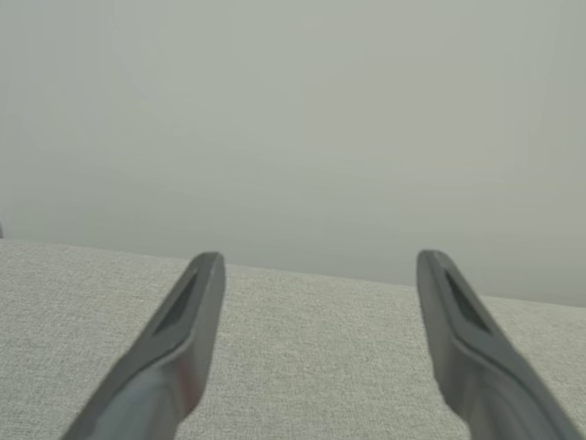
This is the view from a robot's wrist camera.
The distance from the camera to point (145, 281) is 421 millimeters.
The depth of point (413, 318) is 431 millimeters.
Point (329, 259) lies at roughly 728 millimeters from the camera.
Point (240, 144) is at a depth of 662 millimeters.
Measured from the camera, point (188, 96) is 637 millimeters away.
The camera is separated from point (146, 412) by 69 millimeters.
